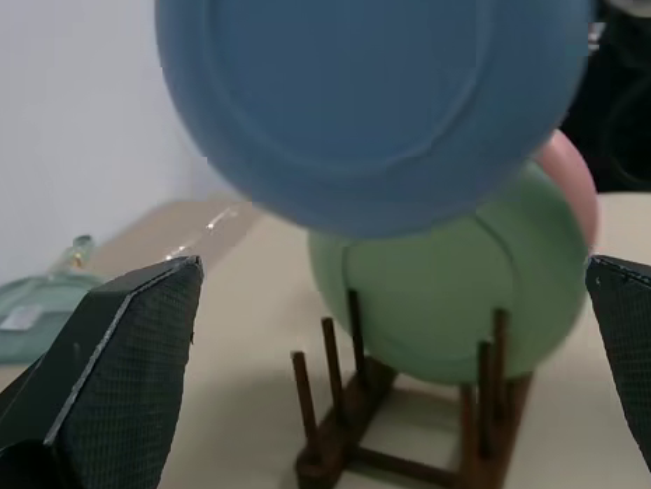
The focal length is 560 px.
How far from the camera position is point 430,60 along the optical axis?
19.5 cm

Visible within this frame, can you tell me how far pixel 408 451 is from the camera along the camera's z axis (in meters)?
0.35

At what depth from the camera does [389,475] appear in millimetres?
337

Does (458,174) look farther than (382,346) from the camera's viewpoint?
No

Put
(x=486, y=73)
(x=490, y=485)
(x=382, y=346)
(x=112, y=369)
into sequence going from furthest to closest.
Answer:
(x=382, y=346) → (x=490, y=485) → (x=486, y=73) → (x=112, y=369)

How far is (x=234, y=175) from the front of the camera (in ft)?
0.82

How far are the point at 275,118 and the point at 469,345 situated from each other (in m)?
0.20

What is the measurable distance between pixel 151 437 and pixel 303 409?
9.95 inches

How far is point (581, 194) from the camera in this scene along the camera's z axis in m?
0.37

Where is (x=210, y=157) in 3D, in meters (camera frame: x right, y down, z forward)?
(-0.053, -0.040, 0.254)

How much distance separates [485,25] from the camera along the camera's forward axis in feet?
0.62

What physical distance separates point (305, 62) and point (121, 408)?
167 millimetres

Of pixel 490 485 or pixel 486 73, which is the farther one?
pixel 490 485

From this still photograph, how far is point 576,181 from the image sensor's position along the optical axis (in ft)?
1.19

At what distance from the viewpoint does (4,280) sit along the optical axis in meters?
0.62

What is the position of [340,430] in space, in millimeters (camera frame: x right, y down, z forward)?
(10, 119, 354)

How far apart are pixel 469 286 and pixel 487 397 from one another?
68 millimetres
